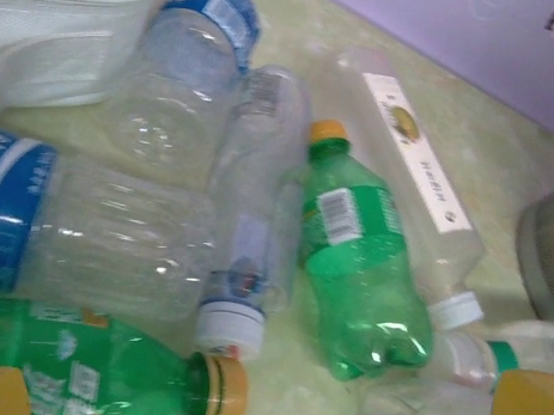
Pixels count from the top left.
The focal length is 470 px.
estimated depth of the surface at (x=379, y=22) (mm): 529
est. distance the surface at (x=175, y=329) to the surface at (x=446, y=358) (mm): 165
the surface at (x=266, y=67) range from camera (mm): 300
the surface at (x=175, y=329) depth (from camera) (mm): 221
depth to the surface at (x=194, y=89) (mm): 243
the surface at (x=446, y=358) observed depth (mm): 283
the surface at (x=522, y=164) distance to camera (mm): 516
